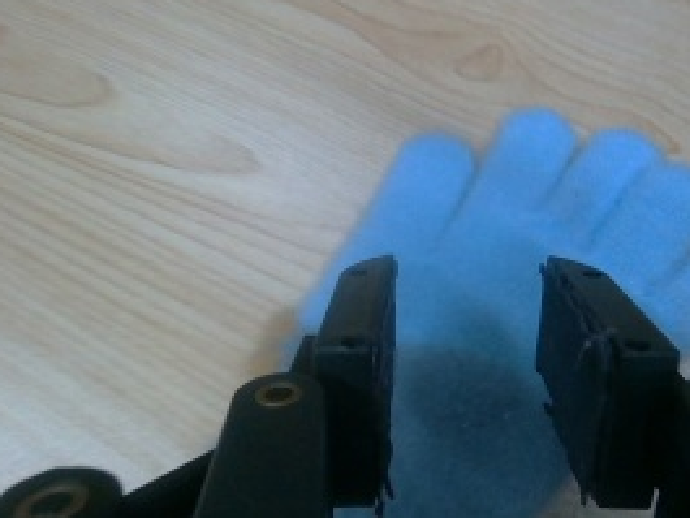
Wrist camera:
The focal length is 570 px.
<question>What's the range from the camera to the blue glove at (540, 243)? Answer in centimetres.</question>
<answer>Around 12.6 cm</answer>
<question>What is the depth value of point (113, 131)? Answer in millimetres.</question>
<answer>Around 164 mm</answer>
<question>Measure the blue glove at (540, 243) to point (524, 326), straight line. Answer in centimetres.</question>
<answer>Around 2.6 cm</answer>
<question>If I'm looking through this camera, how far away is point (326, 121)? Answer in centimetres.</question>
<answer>Around 15.8 cm</answer>
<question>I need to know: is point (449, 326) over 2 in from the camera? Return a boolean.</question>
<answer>True</answer>
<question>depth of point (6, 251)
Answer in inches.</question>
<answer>Around 6.1 in</answer>
